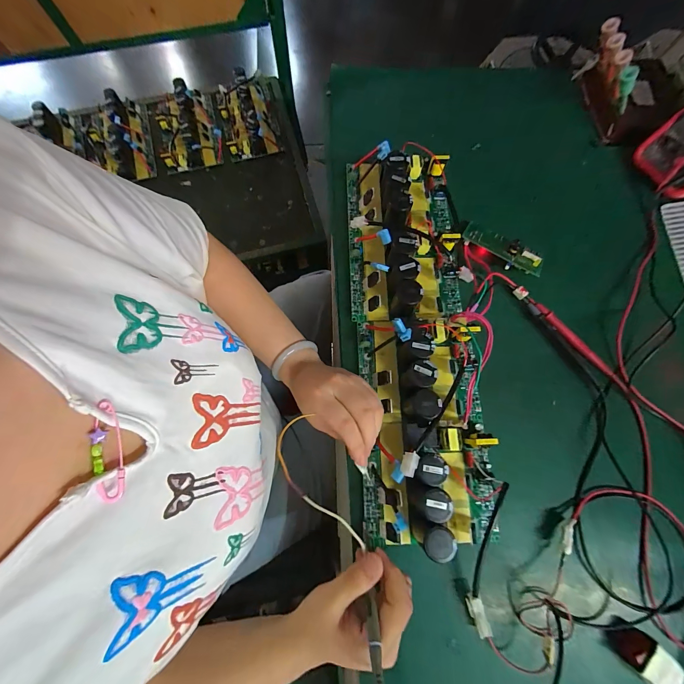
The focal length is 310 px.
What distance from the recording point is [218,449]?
253 mm

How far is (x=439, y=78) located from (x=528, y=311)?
404 millimetres

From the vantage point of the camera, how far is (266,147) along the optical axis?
0.78 meters

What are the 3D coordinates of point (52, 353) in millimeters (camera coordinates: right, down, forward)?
(-157, 6, 170)

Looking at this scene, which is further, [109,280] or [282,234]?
[282,234]

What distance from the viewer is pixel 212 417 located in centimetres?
24.9

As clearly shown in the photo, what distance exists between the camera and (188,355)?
24.1 centimetres

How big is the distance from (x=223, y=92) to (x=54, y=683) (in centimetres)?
106.2

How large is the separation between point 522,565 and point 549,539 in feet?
0.13

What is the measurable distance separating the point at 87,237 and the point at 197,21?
33.63 inches

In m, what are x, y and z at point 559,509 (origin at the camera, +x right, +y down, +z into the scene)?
(0.231, 0.178, 0.334)

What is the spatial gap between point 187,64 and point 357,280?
2094 millimetres

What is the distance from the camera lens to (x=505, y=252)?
1.287 feet

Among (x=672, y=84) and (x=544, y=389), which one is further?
(x=672, y=84)

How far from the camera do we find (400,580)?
0.845 feet

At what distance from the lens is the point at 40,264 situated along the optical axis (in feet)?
0.58

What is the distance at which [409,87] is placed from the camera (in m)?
0.50

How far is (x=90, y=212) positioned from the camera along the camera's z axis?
208 mm

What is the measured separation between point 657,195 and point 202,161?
2.890 ft

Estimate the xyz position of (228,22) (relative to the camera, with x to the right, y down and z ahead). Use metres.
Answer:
(-0.267, -0.756, 0.743)

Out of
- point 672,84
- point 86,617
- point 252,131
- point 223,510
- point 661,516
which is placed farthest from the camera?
point 252,131

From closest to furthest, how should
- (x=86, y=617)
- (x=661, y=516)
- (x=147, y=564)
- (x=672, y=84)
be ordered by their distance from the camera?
(x=86, y=617) → (x=147, y=564) → (x=661, y=516) → (x=672, y=84)

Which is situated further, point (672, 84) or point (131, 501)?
point (672, 84)
